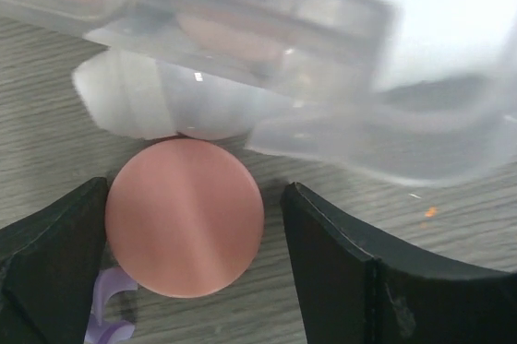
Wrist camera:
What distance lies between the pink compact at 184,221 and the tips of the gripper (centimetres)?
roughly 2.3 cm
